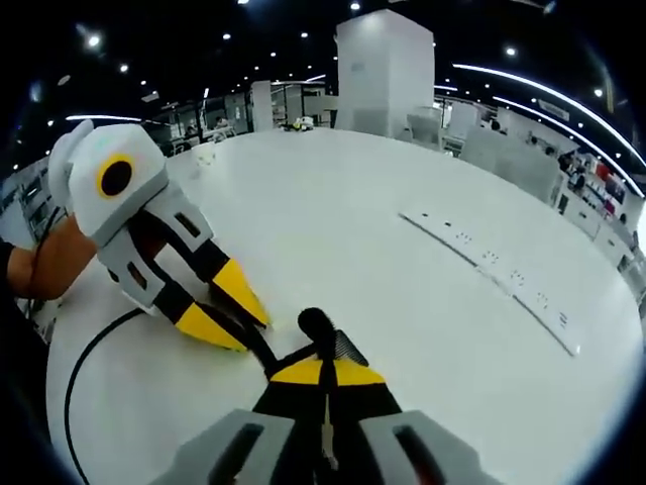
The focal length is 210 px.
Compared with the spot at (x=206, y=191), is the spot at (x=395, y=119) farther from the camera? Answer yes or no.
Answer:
Yes.
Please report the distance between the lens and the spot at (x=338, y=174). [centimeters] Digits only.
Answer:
39.9
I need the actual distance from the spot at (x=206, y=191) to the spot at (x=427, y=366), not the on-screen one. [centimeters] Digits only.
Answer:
46.0
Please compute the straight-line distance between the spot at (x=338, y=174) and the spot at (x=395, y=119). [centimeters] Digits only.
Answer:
238.9
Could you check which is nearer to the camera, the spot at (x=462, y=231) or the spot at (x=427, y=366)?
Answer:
spot at (x=427, y=366)
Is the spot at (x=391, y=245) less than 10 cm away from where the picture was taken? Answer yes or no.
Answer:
No.
